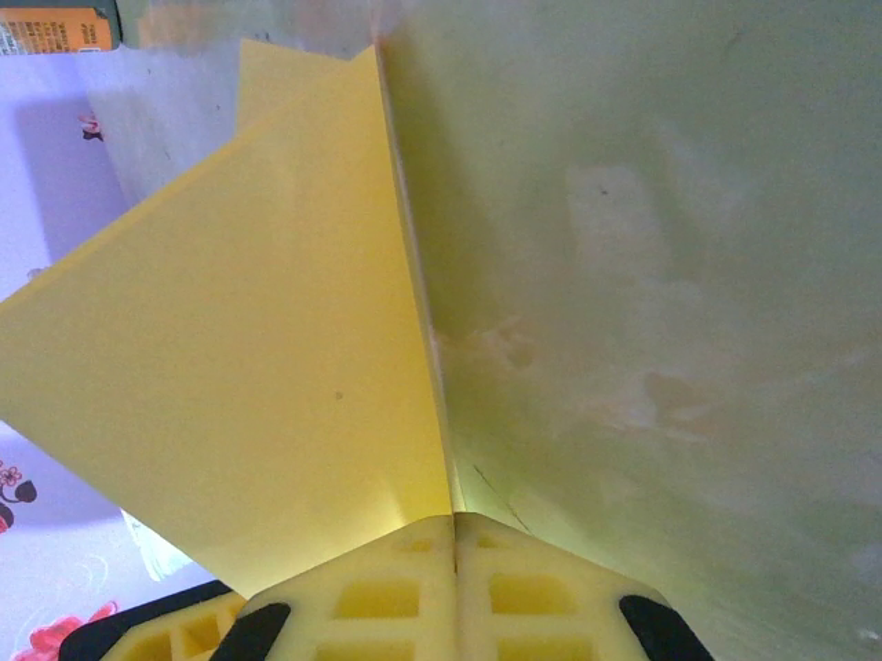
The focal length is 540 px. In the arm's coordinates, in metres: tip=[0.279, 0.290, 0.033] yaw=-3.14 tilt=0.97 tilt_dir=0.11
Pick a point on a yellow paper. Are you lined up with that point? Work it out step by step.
Yellow paper: pixel (218, 361)
Where the gripper would land if it went straight down: (541, 489)
Error right in the image ≈ -0.045 m
Error up in the image ≈ 0.023 m
Image right, in the arm's axes = (cos(yaw), sin(yaw)) = (cos(-3.14), sin(-3.14)) = (-1.000, -0.002)
Image up, in the arm's axes = (-sin(yaw), cos(yaw)) = (0.002, -1.000)
Move = error right * image right + error up * image up = -0.045 * (-1.000, -0.002) + 0.023 * (0.002, -1.000) = (0.045, -0.023) m
Goal = tip + move = (0.279, 0.290) + (0.045, -0.023) = (0.324, 0.267) m
Distance to move = sqrt(0.045^2 + (-0.023)^2) = 0.051 m
Lined up (within 0.02 m)? 0.051 >= 0.02, so no
